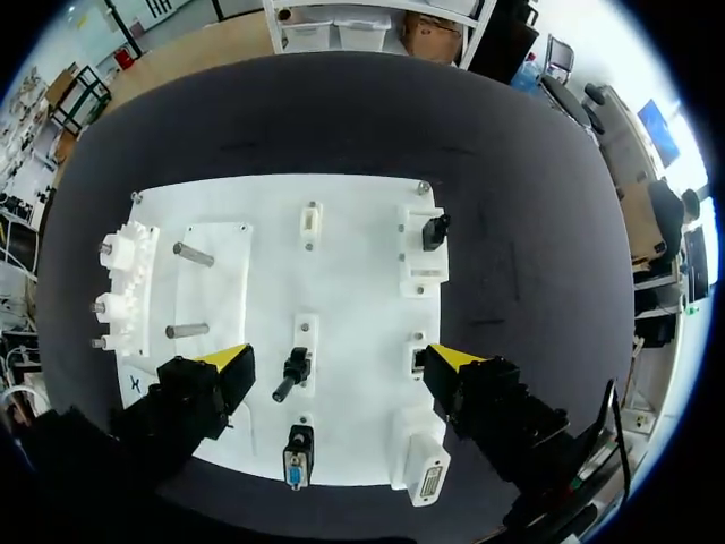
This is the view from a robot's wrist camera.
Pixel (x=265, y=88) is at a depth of 20.8 cm.
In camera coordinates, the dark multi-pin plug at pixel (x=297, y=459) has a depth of 10.0 cm.
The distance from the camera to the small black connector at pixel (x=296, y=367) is 11.3 cm.
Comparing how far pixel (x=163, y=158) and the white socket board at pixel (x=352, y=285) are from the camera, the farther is pixel (x=163, y=158).
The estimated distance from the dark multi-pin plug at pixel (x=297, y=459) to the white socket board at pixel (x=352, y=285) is 12.0 cm.
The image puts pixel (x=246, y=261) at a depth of 16.0 cm.
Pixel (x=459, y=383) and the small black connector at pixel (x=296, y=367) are 7.9 cm apart.
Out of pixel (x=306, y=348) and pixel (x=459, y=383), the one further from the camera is pixel (x=306, y=348).
